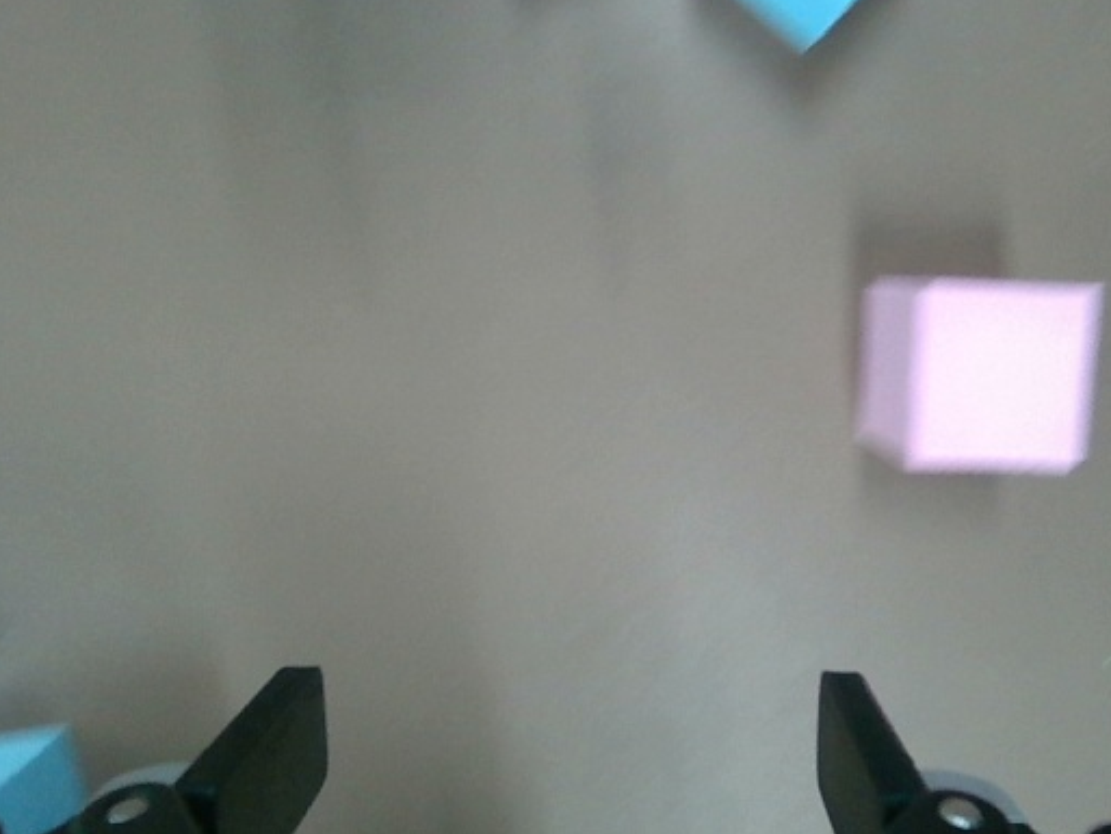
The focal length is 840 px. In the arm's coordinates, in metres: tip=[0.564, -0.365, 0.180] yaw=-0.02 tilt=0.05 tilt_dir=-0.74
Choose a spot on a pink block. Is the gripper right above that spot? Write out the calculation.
Pink block: at (975, 369)
Going straight down, the gripper lands at: (583, 497)
Offset right in the image ≈ 0.136 m
Offset up in the image ≈ 0.056 m
Image right, in the arm's axes = (cos(yaw), sin(yaw)) = (cos(-0.02), sin(-0.02)) = (1.000, -0.020)
Image up, in the arm's axes = (-sin(yaw), cos(yaw)) = (0.020, 1.000)
Move = offset right * image right + offset up * image up = 0.136 * (1.000, -0.020) + 0.056 * (0.020, 1.000) = (0.137, 0.053) m
New position = tip + move = (0.564, -0.365) + (0.137, 0.053) = (0.701, -0.312) m
Length of the move = sqrt(0.137^2 + 0.053^2) = 0.147 m
Lined up (within 0.02 m)? 0.147 >= 0.02, so no
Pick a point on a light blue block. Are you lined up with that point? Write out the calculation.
Light blue block: at (18, 780)
Going straight down, the gripper lands at: (583, 497)
Offset right in the image ≈ -0.226 m
Offset up in the image ≈ -0.104 m
Image right, in the arm's axes = (cos(yaw), sin(yaw)) = (cos(-0.02), sin(-0.02)) = (1.000, -0.020)
Image up, in the arm's axes = (-sin(yaw), cos(yaw)) = (0.020, 1.000)
Move = offset right * image right + offset up * image up = -0.226 * (1.000, -0.020) + (-0.104) * (0.020, 1.000) = (-0.228, -0.099) m
New position = tip + move = (0.564, -0.365) + (-0.228, -0.099) = (0.336, -0.464) m
Length of the move = sqrt((-0.228)^2 + (-0.099)^2) = 0.249 m
Lined up (within 0.02 m)? 0.249 >= 0.02, so no
